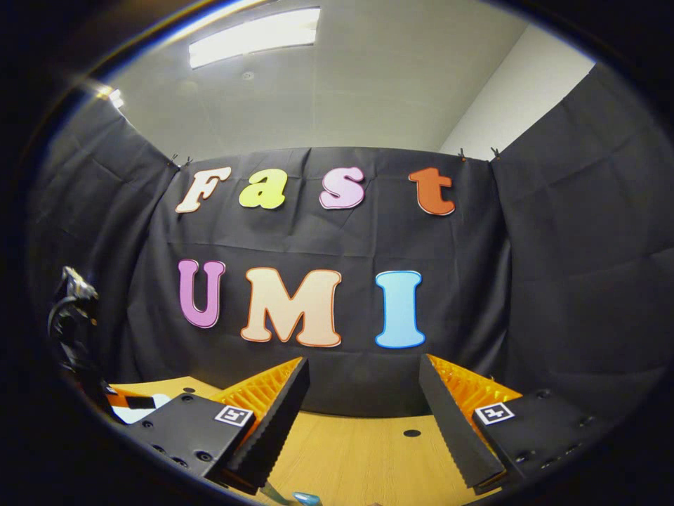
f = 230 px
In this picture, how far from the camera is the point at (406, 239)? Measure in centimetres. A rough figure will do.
Roughly 86 cm
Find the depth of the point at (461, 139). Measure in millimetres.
Roughly 1742 mm
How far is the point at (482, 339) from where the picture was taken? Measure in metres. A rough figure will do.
Roughly 0.70 m
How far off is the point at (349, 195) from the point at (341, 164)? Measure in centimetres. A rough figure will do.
Roughly 23 cm
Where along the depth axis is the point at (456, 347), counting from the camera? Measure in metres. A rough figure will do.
Roughly 0.70 m
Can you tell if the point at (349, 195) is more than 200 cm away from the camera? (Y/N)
N
